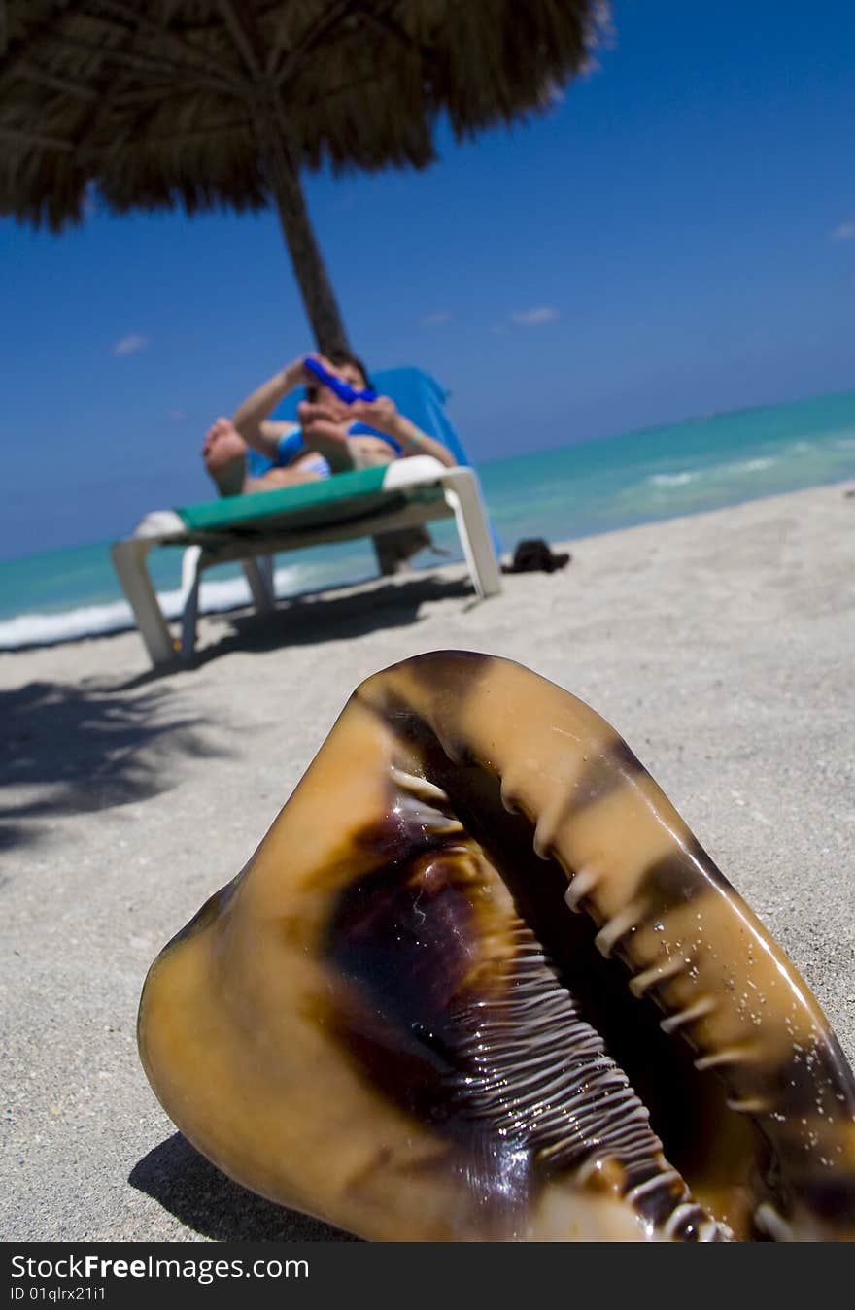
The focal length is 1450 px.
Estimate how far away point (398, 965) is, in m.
1.36
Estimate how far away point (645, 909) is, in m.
1.34
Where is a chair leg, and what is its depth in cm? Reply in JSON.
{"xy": [143, 599], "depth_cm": 299.0}
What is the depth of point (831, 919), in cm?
157.4
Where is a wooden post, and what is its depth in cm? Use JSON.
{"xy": [302, 244], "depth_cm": 403.7}
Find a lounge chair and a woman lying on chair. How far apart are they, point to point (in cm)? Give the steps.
Lounge chair: at (311, 520), depth ≈ 300.6 cm
Woman lying on chair: at (315, 432), depth ≈ 303.6 cm
Difference in the image plane ≈ 18.7 cm
Depth difference = 303.6 - 300.6 = 3.0 cm
Total distance = √(difference in the image plane² + depth difference²) = √(18.7² + 3.0²) = 18.9 cm
